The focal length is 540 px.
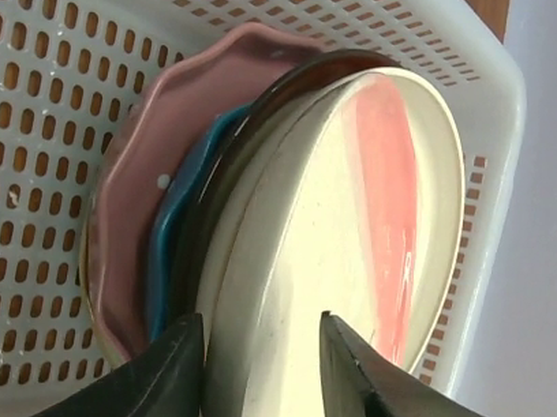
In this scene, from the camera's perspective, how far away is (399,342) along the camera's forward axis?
0.262 m

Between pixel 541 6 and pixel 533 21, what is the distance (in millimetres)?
15

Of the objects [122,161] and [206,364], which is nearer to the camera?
[206,364]

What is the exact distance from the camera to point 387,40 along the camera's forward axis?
274 millimetres

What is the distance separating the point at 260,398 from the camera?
0.149 m

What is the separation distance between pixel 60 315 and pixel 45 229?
42mm

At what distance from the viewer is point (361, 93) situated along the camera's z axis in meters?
0.192

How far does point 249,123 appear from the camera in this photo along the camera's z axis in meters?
0.178

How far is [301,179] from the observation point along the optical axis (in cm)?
15.4

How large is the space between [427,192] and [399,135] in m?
0.061

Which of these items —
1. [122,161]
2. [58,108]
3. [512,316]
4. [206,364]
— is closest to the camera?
[206,364]

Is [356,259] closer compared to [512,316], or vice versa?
[356,259]

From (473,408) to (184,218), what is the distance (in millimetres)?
569

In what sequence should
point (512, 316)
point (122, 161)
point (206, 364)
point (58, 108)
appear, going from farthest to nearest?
point (512, 316) > point (58, 108) > point (122, 161) > point (206, 364)

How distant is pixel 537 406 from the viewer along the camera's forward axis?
577mm

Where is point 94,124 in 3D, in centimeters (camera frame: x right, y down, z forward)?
(-8.2, -3.7, 24.3)

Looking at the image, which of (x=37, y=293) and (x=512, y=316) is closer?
(x=37, y=293)

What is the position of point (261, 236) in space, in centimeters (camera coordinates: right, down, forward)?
(-0.5, 0.8, 14.8)

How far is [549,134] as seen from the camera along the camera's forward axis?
553mm

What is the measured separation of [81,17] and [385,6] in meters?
0.131

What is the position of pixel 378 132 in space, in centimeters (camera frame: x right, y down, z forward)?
(3.9, -2.9, 21.2)

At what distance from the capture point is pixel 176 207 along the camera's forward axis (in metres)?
0.190
